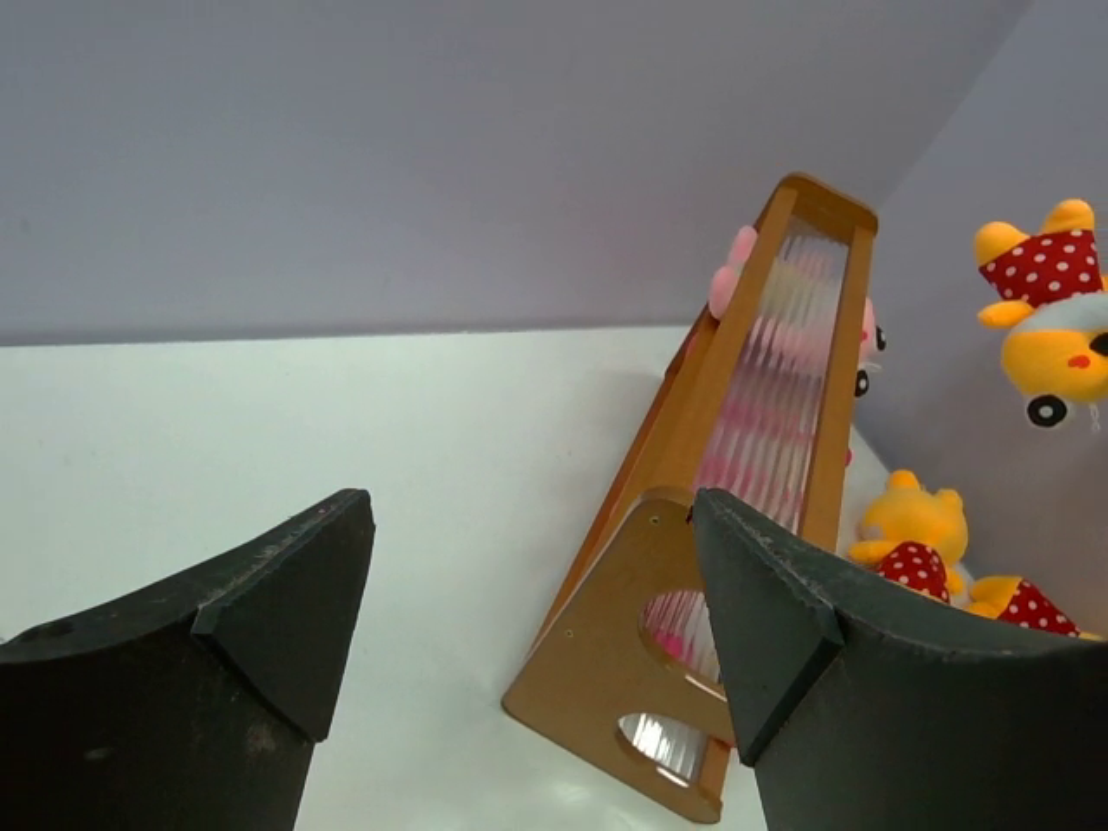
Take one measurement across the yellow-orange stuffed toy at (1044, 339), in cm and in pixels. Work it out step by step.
True size ≈ 17.9 cm
Edges: (1038, 231), (1049, 426)
Size in pixels = √((1049 − 1038)² + (426 − 231)²) = 195 px
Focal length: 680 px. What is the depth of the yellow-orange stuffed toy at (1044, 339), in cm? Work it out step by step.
Distance from the camera = focal length × true size / size in pixels = 680 × 17.9 / 195 = 62.4 cm
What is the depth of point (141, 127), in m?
0.520
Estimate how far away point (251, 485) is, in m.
0.597
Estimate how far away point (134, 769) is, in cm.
6.7
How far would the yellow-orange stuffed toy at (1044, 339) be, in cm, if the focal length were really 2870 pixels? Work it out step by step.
Distance from the camera = focal length × true size / size in pixels = 2870 × 17.9 / 195 = 263.5 cm
